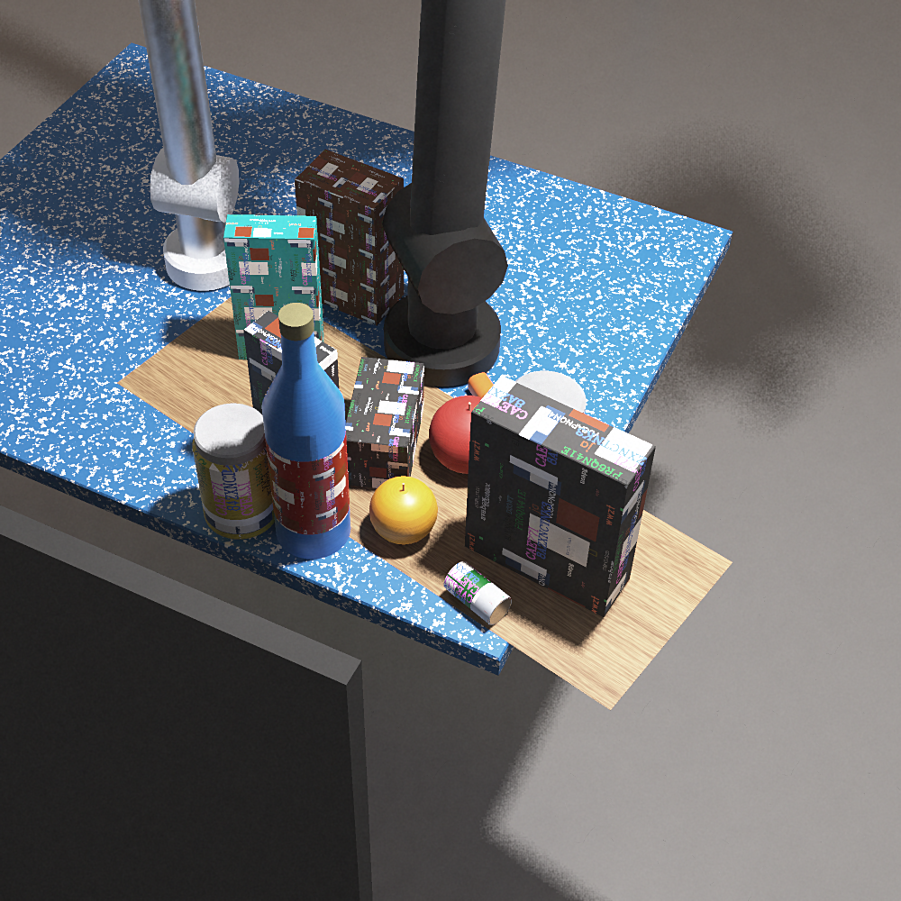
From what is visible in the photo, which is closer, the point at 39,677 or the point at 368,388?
the point at 39,677

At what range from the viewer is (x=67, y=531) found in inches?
95.04

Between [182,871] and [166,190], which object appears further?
[166,190]

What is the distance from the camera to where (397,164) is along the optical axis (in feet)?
6.095

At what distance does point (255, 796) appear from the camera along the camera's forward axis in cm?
107.8

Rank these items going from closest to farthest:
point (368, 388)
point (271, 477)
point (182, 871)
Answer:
point (182, 871)
point (271, 477)
point (368, 388)

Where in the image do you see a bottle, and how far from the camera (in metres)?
(306, 445), 1.310 metres

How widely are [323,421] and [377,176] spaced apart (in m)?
0.383

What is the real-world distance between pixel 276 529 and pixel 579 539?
0.315 m

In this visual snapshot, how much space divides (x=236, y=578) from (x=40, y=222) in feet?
2.566

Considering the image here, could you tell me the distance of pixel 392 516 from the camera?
1.411 metres

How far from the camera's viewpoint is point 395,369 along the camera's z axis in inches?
59.67

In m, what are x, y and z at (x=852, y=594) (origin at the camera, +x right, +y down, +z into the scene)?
(0.662, 0.236, 2.363)

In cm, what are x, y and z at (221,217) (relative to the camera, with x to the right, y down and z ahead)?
(-25.8, -26.2, 161.8)

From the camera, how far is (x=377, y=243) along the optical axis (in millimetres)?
1571

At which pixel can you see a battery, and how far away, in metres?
[477,593], 1.379 metres

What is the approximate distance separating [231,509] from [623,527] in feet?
1.272

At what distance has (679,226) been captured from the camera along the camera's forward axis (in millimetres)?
1789

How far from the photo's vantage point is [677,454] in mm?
2555
